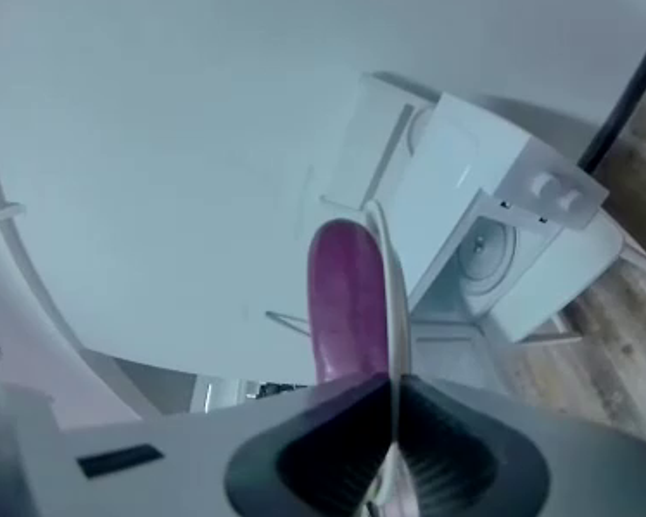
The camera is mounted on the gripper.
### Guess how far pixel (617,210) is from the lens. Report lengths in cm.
46.7

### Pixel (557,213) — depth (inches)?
11.7

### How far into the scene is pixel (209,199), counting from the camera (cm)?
72.9

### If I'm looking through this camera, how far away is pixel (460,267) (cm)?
60.3

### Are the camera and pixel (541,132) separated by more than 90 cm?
no

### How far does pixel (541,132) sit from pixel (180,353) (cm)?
179.2

